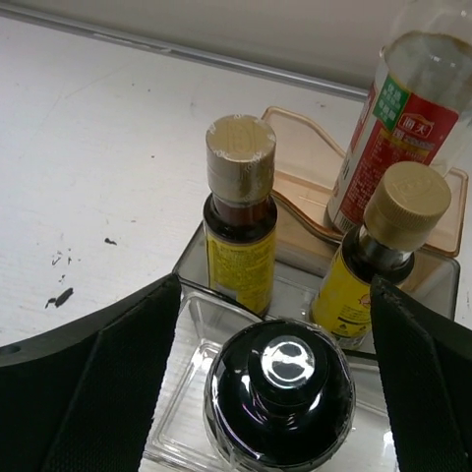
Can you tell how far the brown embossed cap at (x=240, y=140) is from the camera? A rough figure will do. 6in
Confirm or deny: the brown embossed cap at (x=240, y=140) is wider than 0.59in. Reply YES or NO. YES
